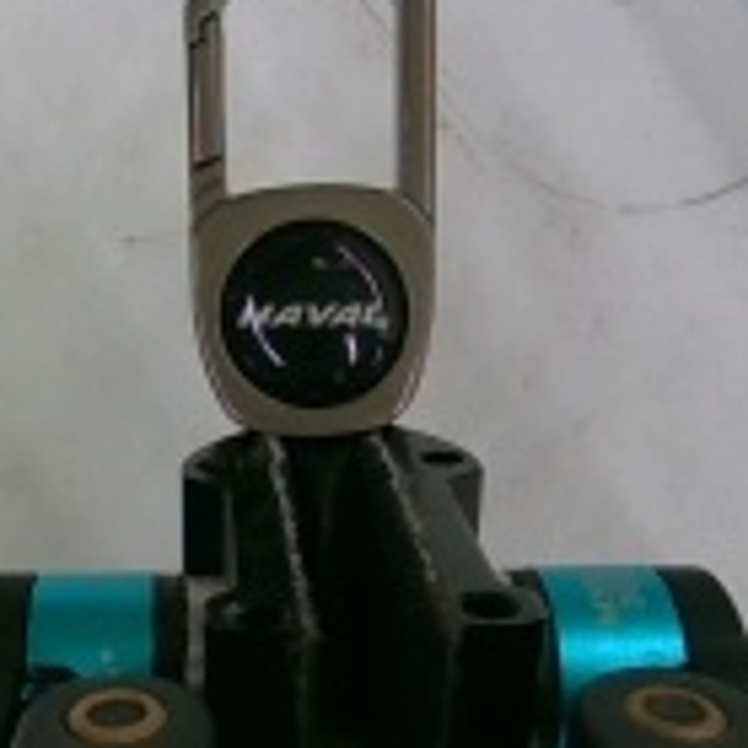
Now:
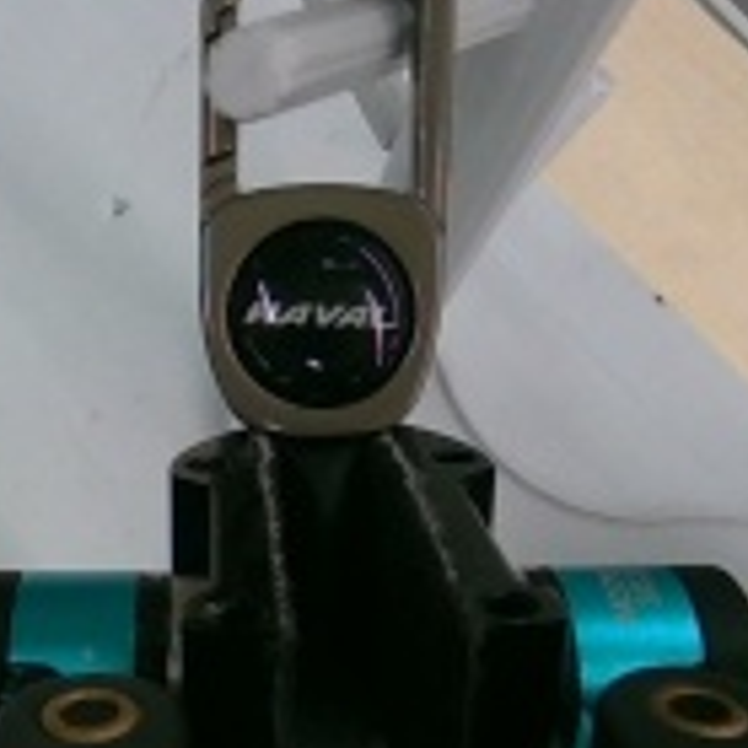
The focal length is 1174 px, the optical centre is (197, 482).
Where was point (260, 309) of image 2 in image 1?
moved
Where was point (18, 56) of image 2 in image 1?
out of view
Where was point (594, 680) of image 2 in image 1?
on the gripper
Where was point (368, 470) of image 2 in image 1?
on the gripper
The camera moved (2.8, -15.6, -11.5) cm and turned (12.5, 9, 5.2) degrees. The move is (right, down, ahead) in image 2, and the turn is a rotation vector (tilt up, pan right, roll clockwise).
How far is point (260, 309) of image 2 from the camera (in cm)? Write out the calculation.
Match in image 1: it moved, so can't triangulate
Depth by eye ≈ 11.2 cm
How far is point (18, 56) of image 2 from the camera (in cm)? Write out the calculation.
Match in image 1: out of view, so can't triangulate
Depth by eye ≈ 32.7 cm
